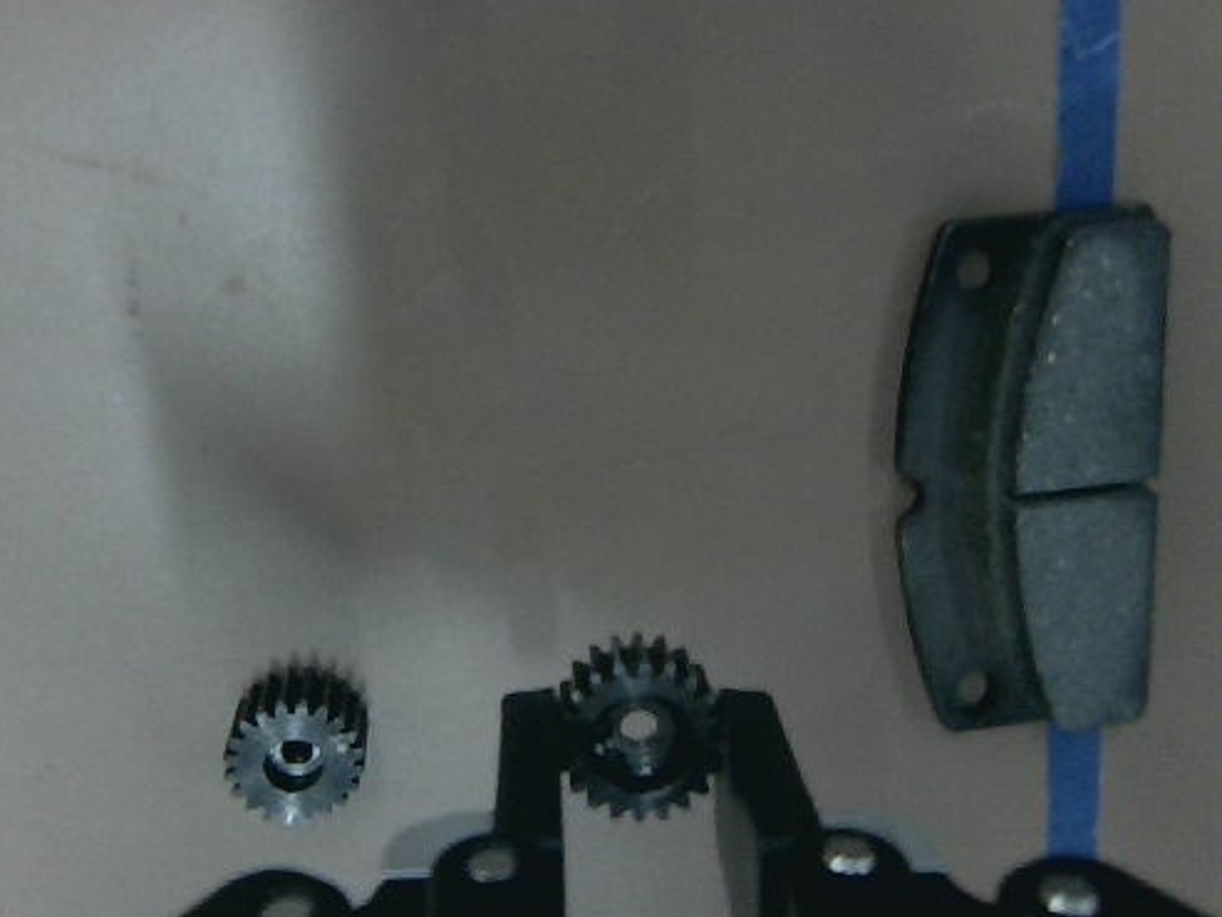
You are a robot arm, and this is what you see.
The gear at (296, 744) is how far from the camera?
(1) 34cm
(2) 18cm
2
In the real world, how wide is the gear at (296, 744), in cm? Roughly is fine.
2cm
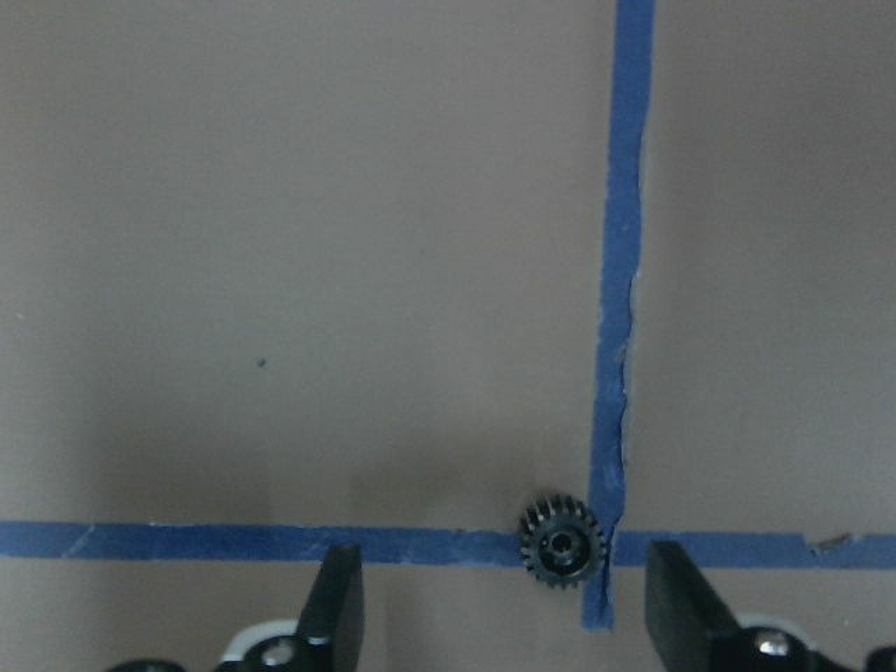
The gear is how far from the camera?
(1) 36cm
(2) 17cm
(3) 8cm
2
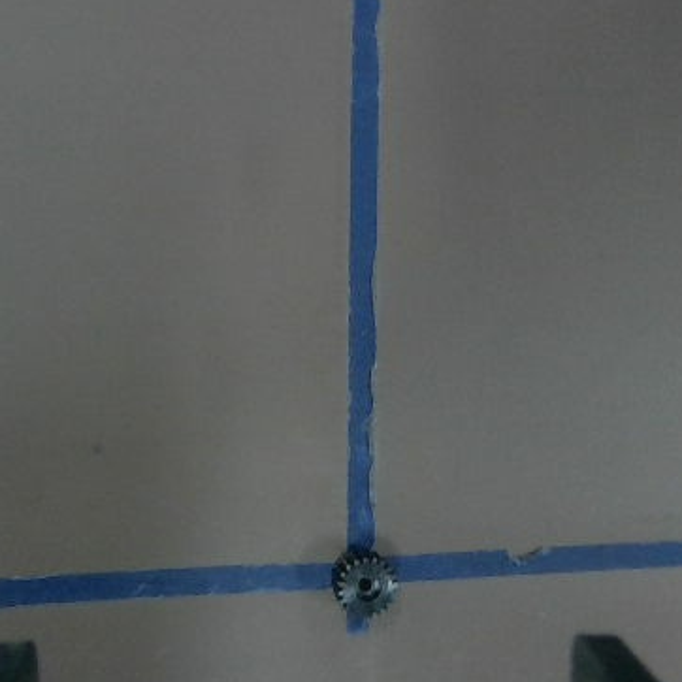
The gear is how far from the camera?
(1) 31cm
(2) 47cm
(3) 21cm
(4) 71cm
1
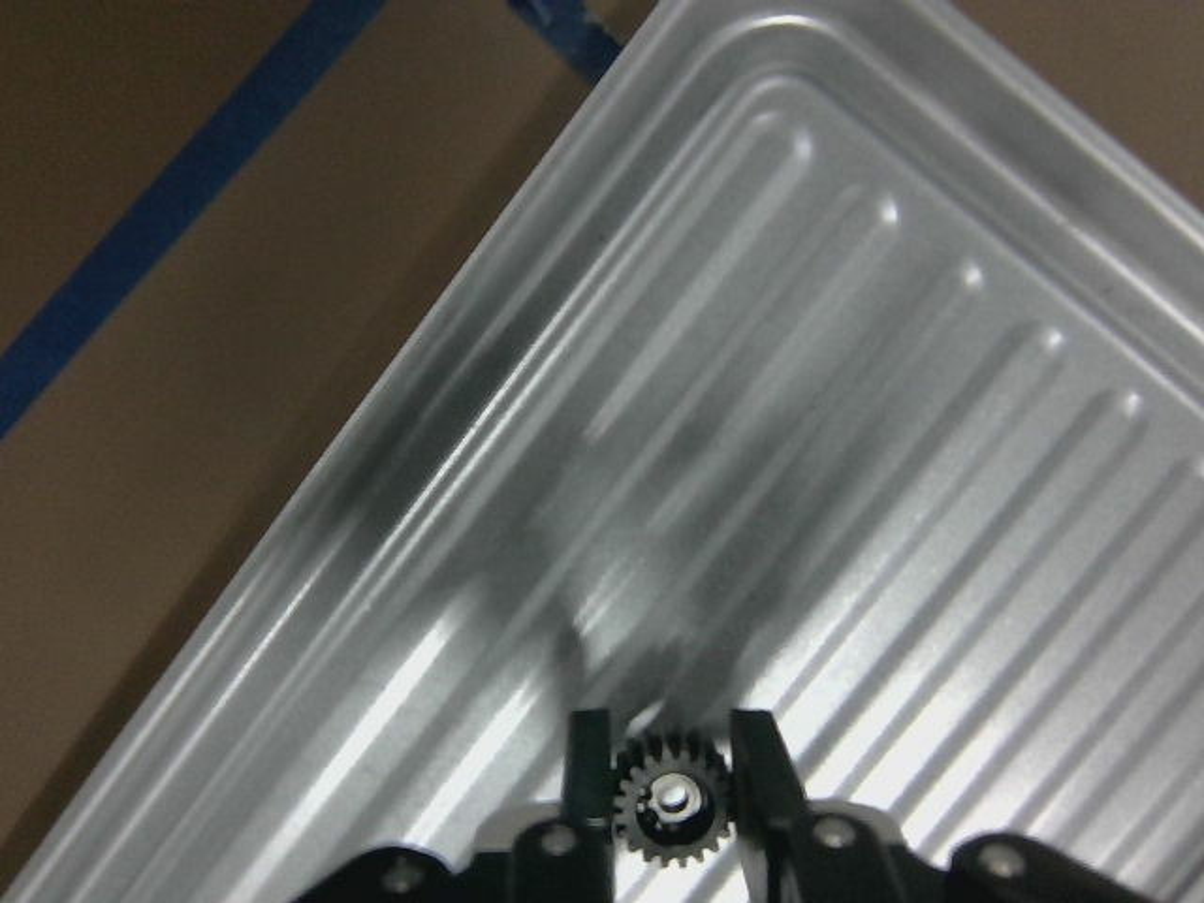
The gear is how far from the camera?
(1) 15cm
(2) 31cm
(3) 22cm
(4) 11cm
1
